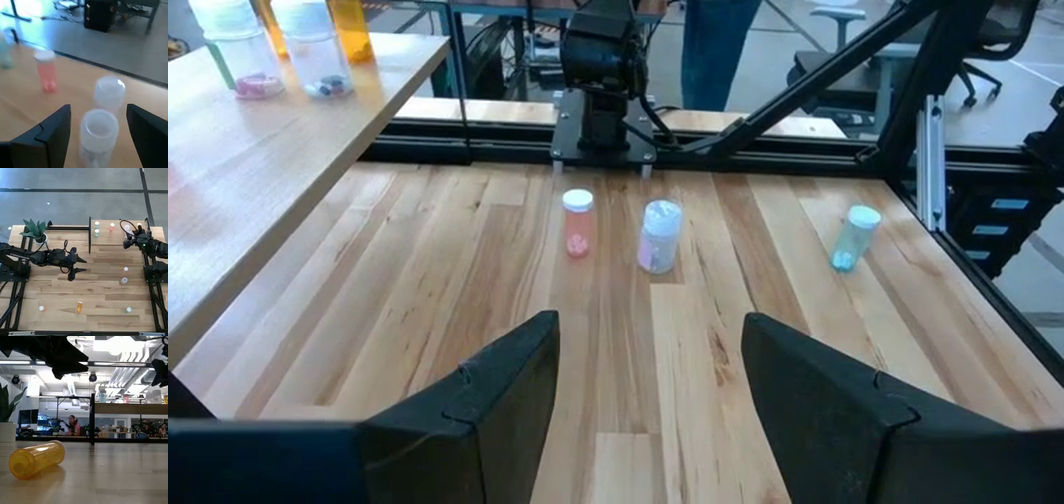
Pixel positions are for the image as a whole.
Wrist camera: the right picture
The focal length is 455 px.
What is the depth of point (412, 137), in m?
0.551
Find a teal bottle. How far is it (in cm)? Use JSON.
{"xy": [853, 240], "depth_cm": 41.4}
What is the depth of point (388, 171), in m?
0.527
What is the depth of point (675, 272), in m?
0.422
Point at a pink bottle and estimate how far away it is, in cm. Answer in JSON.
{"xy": [576, 223], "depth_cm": 40.4}
